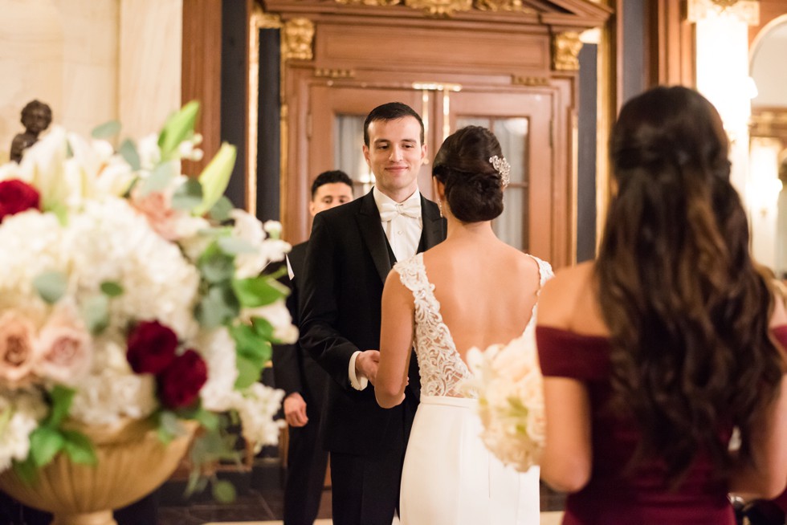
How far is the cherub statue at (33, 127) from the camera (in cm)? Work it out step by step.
Opposite edges: (50, 108), (9, 158)
Physical size ≈ 37.0 cm
Apparent size = √((50 - 9)² + (158 - 108)²) = 65 px
Focal length ≈ 940 px
Depth = focal length · physical size / apparent size = 940 · 37.0 / 65 = 535.1 cm
